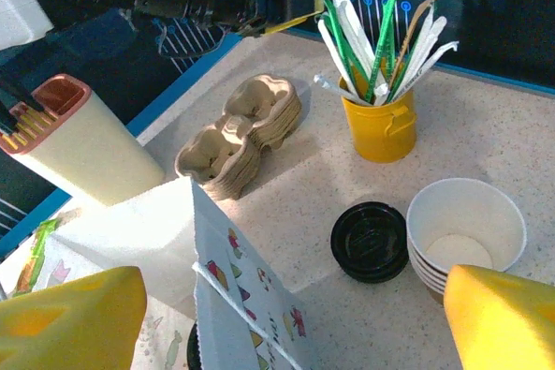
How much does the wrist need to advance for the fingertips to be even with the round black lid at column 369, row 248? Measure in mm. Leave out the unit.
262

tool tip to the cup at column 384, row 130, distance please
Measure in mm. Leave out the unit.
397

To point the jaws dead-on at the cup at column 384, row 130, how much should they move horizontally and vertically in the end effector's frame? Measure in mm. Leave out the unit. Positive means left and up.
(-118, -113)

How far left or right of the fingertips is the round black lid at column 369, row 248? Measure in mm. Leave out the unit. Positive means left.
-91

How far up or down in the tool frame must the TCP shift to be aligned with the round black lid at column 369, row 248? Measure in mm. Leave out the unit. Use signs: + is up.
-219

